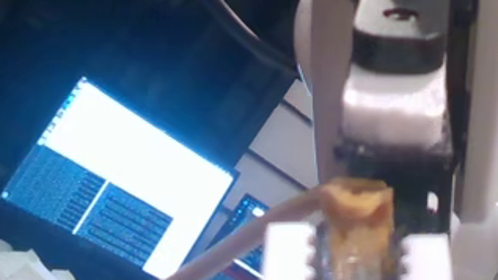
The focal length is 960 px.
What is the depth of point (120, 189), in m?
2.178
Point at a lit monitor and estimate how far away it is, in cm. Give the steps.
Pixel: (109, 198)
Endpoints: (41, 137), (198, 236)
Size in the image = sqrt((198 - 41)^2 + (236 - 137)^2) = 186 px
Actual size: about 42.1 cm
Distance = focal length * actual size / size in the image = 960 * 42.1 / 186 = 217.3 cm
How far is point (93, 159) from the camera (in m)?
2.156
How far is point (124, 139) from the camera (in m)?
2.178
